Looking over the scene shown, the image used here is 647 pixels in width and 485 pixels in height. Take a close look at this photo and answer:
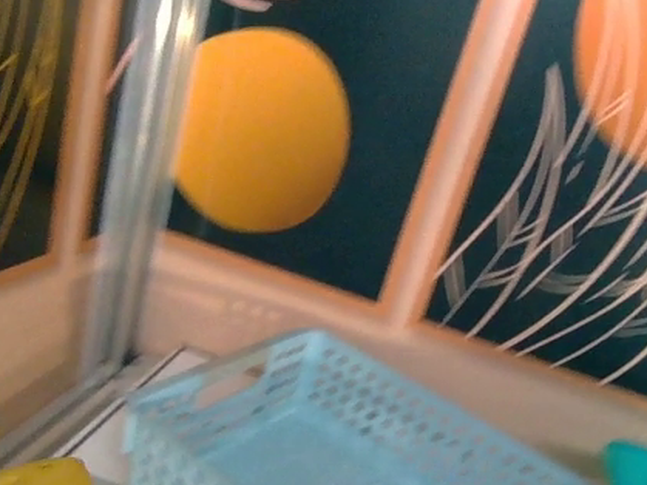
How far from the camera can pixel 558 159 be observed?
0.494m

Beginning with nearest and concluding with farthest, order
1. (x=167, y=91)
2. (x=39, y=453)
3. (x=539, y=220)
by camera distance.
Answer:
(x=39, y=453), (x=539, y=220), (x=167, y=91)

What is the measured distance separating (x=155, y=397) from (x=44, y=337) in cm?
17.7

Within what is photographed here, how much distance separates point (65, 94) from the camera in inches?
18.06

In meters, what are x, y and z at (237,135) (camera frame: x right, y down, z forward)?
(-0.076, -0.095, 0.557)

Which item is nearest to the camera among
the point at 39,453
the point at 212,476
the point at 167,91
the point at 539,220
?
the point at 212,476

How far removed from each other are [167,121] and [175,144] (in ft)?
0.075

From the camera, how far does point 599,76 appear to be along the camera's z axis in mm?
471

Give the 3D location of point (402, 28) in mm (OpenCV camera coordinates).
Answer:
(65, -174, 500)

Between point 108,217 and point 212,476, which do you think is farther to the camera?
point 108,217

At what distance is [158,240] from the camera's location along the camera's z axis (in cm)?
60.0

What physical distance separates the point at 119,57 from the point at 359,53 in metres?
0.190

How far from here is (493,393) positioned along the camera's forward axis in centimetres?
55.7

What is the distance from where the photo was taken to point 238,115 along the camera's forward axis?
1.811ft

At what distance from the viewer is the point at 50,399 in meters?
0.532

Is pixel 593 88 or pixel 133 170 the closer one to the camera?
pixel 593 88

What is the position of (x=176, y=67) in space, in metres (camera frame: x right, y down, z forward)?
(-0.123, -0.148, 0.539)

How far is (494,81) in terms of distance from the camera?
492 mm

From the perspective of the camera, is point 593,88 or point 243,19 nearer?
point 593,88

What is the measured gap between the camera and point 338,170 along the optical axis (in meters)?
0.543

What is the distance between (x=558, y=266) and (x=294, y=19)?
30.7 centimetres

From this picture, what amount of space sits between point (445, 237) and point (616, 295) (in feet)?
0.519

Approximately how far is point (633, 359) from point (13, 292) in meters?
0.513
